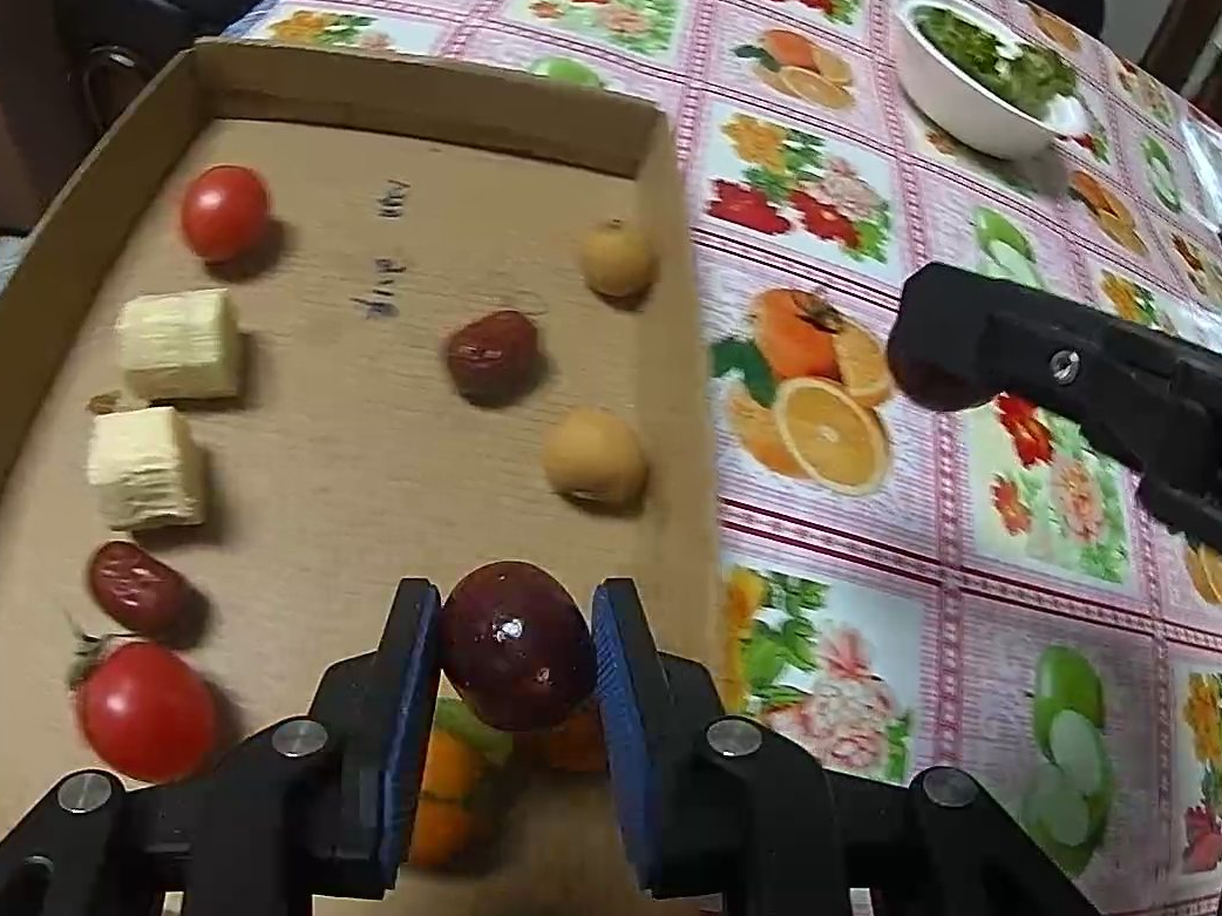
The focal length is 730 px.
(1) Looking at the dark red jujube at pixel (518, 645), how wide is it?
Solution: 2.4cm
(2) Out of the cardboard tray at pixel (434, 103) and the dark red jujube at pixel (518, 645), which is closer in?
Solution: the dark red jujube
